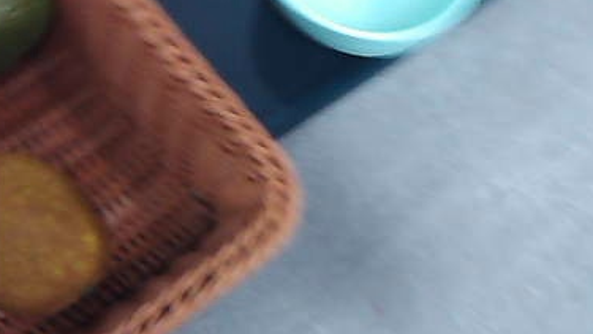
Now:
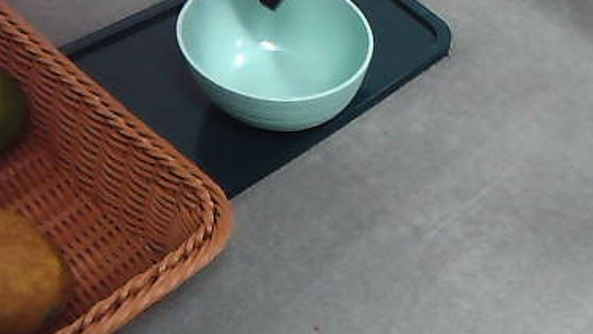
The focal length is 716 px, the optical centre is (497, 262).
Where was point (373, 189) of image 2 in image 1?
[454, 133]
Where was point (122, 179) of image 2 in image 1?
[169, 116]
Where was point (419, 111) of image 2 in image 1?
[518, 29]
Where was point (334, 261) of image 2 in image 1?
[402, 226]
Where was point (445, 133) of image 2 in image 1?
[544, 64]
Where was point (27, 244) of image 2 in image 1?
[61, 213]
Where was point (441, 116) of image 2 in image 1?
[543, 38]
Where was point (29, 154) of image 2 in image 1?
[56, 51]
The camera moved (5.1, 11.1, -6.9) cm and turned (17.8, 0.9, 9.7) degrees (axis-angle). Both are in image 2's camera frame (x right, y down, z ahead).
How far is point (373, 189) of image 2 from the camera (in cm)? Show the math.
Same point in image 1: (454, 133)
Lens distortion: small
Corrected for the turn = (454, 133) rotated by (-17.8, -0.9, -9.7) degrees = (441, 366)
Disparity in y = 366 - 189 = 177 px
Pixels from centre = 366 - 262 = 104 px
Depth = (focal length * move down - pixels from centre * move ahead) / disparity = (716 * 11.1 - 104 * (-6.9)) / 177 = (7947.6 - (-717.6)) / 177 = 8665.2 / 177 = 49.0 cm
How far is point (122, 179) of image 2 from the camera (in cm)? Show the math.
Same point in image 1: (169, 116)
Lens distortion: small
Corrected for the turn = (169, 116) rotated by (-17.8, -0.9, -9.7) degrees = (155, 398)
Disparity in y = 398 - 179 = 219 px
Pixels from centre = 398 - 262 = 136 px
Depth = (focal length * move down - pixels from centre * move ahead) / disparity = (716 * 11.1 - 136 * (-6.9)) / 219 = (7947.6 - (-938.4)) / 219 = 8886 / 219 = 40.6 cm
